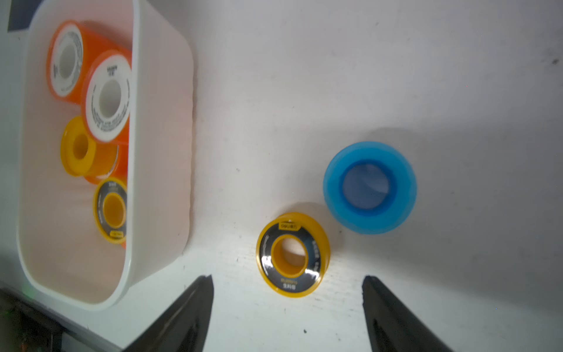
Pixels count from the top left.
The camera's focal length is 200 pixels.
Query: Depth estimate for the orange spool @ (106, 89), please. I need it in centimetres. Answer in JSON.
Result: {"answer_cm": 16.9}
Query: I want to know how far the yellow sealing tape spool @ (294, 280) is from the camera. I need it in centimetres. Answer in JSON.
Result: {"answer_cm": 14.4}
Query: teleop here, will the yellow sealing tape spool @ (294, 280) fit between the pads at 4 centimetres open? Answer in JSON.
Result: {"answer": false}
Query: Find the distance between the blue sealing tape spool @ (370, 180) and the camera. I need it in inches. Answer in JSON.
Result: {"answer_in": 5.6}
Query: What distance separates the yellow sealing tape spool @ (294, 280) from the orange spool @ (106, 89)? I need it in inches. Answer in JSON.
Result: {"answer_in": 8.4}
